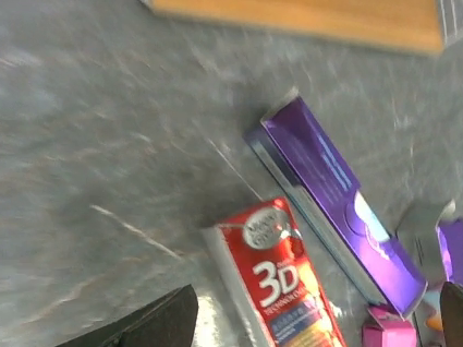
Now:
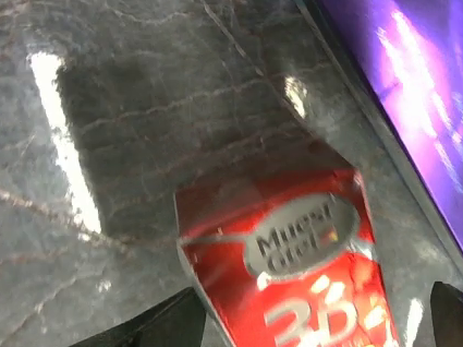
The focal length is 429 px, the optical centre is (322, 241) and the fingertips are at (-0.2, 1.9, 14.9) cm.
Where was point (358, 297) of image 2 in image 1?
[297, 263]
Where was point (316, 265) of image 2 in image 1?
[274, 242]
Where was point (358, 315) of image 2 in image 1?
[299, 274]
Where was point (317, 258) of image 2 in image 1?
[274, 238]
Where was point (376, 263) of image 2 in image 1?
[302, 242]
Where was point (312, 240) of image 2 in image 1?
[271, 229]
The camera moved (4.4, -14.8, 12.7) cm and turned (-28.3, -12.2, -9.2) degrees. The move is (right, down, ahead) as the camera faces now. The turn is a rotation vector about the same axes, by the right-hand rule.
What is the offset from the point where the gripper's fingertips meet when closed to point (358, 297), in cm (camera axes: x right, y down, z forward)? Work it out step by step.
Match in image 1: (297, 263)
Lens distortion: small
Without the rotation = (297, 263) rotated by (28.3, 12.2, 9.2) degrees = (408, 40)
Disparity in y = 40 - 297 = -257 px
Pixels from centre = 40 - 241 = -201 px
Depth = (focal length * move down - pixels from centre * move ahead) / disparity = (429 * (-14.8) - (-201) * 12.7) / (-257) = (-6349.2 - (-2552.7)) / (-257) = -3796.5 / (-257) = 14.8 cm
Right of the camera = (x - centre x) * depth / focal length = (358 - 322) * 14.8 / 429 = 1.2 cm
Down from the camera = (y - centre y) * depth / focal length = (297 - 241) * 14.8 / 429 = 1.9 cm
Offset = (right, down, depth) - fingertips = (1.2, 1.9, 14.8) - (-0.2, 1.9, 14.9) = (1.4, 0.0, -0.1) cm
Between the fingers? yes
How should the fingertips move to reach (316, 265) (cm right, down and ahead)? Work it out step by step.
Match in image 1: (274, 242)
Lens distortion: small
Without the rotation = (274, 242) rotated by (28.3, 12.2, 9.2) degrees = (387, 10)
Disparity in y = 10 - 265 = -255 px
Pixels from centre = 10 - 241 = -231 px
Depth = (focal length * move down - pixels from centre * move ahead) / disparity = (429 * (-14.8) - (-231) * 12.7) / (-255) = (-6349.2 - (-2933.7)) / (-255) = -3415.5 / (-255) = 13.4 cm
Right of the camera = (x - centre x) * depth / focal length = (316 - 322) * 13.4 / 429 = -0.2 cm
Down from the camera = (y - centre y) * depth / focal length = (265 - 241) * 13.4 / 429 = 0.7 cm
Offset = (right, down, depth) - fingertips = (-0.2, 0.7, 13.4) - (-0.2, 1.9, 14.9) = (0.0, -1.2, -1.5) cm
Between the fingers? no
